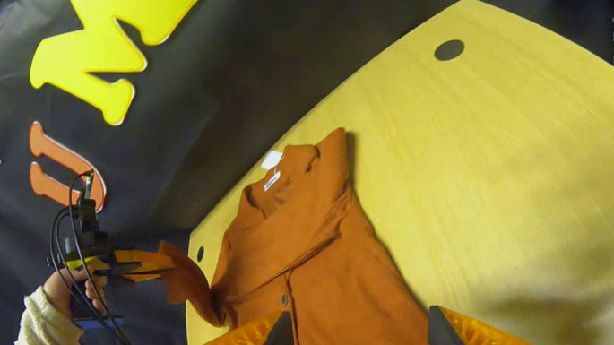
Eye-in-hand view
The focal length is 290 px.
1. Say which is more distant from the camera: the garment @ x=339, y=331 or pixel x=408, y=78.
Pixel x=408, y=78.
2. At what distance from the camera does the pale wooden tabletop @ x=573, y=205 appear in centimeters?
17cm.
3. Estimate the distance between the camera and pixel x=436, y=122. Use centimeters.
34cm.
4. Is pixel x=237, y=279 or is pixel x=238, y=205 the farther one from the camera?
Pixel x=238, y=205.
5. Compare the depth of pixel x=118, y=120 and pixel x=606, y=184; which is closer to the camera?
Pixel x=606, y=184.
